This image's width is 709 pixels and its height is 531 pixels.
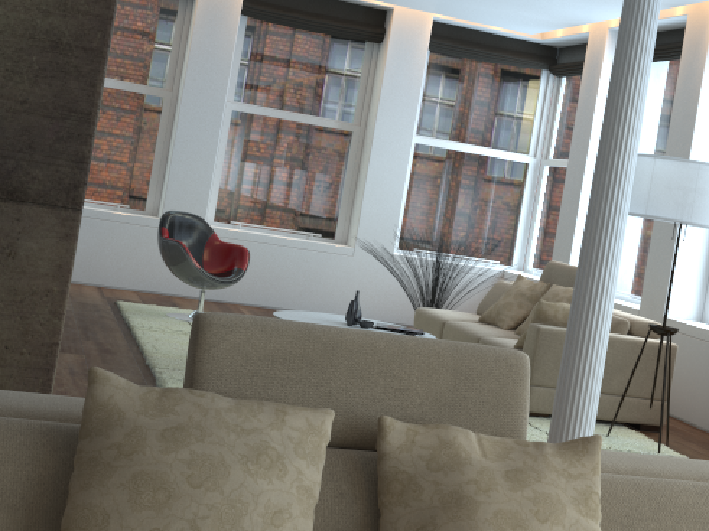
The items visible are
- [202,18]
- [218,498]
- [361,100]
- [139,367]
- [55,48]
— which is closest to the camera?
[218,498]

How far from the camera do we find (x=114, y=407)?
103 inches

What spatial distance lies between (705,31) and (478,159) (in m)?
3.81

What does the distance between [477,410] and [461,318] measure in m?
6.96

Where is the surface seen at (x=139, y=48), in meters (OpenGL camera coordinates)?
(-1.98, 2.01, -11.98)

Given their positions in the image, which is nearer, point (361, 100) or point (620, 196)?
point (620, 196)

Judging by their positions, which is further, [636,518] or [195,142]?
[195,142]

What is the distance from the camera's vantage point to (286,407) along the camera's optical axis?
2.71 m

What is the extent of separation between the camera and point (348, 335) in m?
2.88

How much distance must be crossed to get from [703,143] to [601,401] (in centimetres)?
241

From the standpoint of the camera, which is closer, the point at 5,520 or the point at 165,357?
the point at 5,520

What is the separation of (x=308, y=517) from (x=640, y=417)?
5895 mm

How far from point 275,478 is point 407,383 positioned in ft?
1.43

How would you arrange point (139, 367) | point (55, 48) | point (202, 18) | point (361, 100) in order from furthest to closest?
point (361, 100) > point (202, 18) > point (139, 367) > point (55, 48)

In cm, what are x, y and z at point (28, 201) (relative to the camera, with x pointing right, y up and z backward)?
(-122, 24, -494)

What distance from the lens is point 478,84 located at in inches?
503

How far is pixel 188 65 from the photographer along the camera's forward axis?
11.7 metres

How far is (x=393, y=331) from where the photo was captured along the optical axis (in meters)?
7.97

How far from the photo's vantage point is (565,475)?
2.80 meters

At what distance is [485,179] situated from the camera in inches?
506

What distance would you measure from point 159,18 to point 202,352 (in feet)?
31.6

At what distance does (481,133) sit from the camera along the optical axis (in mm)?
12844

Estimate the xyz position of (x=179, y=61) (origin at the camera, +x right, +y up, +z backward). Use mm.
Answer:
(-1615, 1903, -12033)
